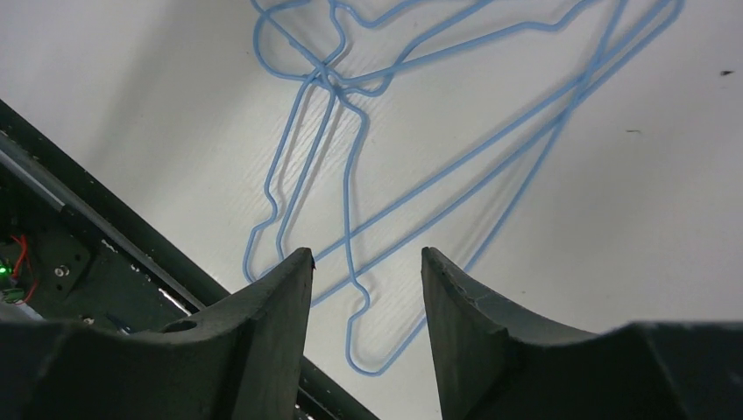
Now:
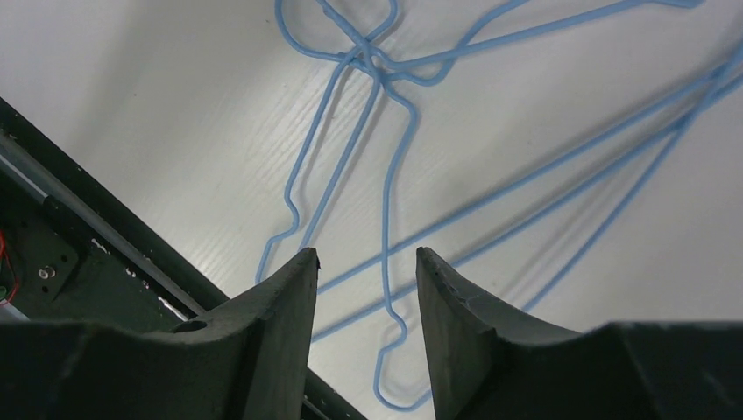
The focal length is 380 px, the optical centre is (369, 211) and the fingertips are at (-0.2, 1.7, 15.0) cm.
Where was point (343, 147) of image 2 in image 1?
[310, 148]
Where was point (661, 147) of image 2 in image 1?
[548, 138]
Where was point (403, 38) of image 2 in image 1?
[353, 61]
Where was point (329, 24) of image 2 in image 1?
[294, 52]
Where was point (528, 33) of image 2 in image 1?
[446, 52]
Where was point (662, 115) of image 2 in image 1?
[547, 112]
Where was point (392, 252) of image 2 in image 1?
[353, 234]
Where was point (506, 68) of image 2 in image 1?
[432, 80]
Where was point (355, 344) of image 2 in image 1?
[328, 316]
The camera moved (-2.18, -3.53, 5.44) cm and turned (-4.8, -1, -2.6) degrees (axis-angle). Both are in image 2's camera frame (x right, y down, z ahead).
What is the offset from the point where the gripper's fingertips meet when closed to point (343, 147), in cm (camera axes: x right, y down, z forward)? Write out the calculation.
In image 1: (310, 148)
Lens distortion: small
Corrected for the turn = (310, 148) rotated by (4.8, 1, 2.6) degrees = (319, 112)
Parallax in y = 112 - 147 = -35 px
Pixels from centre = 112 - 211 = -99 px
Depth = (focal length * move down - pixels from centre * move ahead) / parallax = (380 * (-3.53) - (-99) * 5.44) / (-35) = (-1341.4 - (-538.56)) / (-35) = -802.84 / (-35) = 22.9 cm
Right of the camera = (x - centre x) * depth / focal length = (343 - 369) * 22.9 / 380 = -1.6 cm
Down from the camera = (y - centre y) * depth / focal length = (147 - 211) * 22.9 / 380 = -3.9 cm
Offset = (right, down, depth) - fingertips = (-1.6, -3.9, 22.9) - (-0.2, 1.7, 15.0) = (-1.4, -5.6, 7.9) cm
Between the fingers? no
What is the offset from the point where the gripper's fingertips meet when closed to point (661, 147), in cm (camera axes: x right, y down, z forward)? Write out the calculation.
In image 1: (548, 138)
Lens distortion: small
Corrected for the turn = (548, 138) rotated by (4.8, 1, 2.6) degrees = (564, 112)
Parallax in x = 564 - 661 = -97 px
Pixels from centre = 564 - 369 = 195 px
Depth = (focal length * move right - pixels from centre * move ahead) / parallax = (380 * (-2.18) - 195 * 5.44) / (-97) = (-828.4 - 1060.8) / (-97) = -1889.2 / (-97) = 19.5 cm
Right of the camera = (x - centre x) * depth / focal length = (661 - 369) * 19.5 / 380 = 15.0 cm
Down from the camera = (y - centre y) * depth / focal length = (147 - 211) * 19.5 / 380 = -3.3 cm
Offset = (right, down, depth) - fingertips = (15.0, -3.3, 19.5) - (-0.2, 1.7, 15.0) = (15.2, -5.0, 4.5) cm
Between the fingers? no
